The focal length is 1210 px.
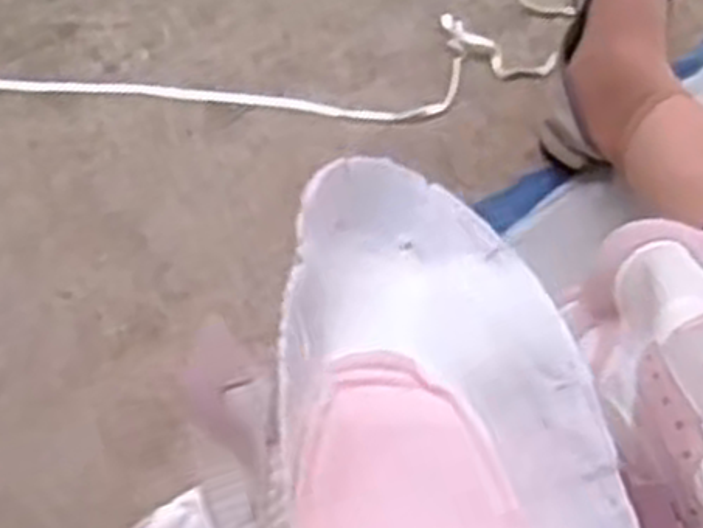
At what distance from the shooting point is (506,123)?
101.0 centimetres

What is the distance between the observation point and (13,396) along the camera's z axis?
0.937 m

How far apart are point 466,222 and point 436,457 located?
0.326ft

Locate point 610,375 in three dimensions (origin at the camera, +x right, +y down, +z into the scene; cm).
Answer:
(12.2, 5.2, 56.8)

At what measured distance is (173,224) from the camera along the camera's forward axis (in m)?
0.992

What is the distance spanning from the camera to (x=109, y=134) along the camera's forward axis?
1041mm

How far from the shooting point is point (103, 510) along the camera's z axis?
2.873ft

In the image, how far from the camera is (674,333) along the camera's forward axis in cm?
55.4

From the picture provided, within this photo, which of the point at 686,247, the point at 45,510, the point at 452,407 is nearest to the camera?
the point at 452,407

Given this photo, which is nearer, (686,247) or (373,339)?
(373,339)

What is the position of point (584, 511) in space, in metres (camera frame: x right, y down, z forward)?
(0.086, 0.091, 0.446)

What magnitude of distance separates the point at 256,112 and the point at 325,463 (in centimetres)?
64.8

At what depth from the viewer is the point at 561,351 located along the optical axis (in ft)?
1.502

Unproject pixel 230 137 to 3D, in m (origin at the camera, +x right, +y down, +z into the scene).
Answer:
(-0.103, -0.108, 1.024)

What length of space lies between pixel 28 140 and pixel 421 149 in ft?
1.124

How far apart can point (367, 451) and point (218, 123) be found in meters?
0.642

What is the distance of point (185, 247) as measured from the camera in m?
0.980

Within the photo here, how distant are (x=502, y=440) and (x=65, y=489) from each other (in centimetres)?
52.8

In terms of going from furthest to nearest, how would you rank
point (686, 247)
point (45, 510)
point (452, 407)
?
point (45, 510) > point (686, 247) > point (452, 407)

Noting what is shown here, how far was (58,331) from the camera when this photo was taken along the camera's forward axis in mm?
965

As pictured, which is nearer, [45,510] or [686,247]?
[686,247]

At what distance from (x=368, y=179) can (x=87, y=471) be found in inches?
19.89
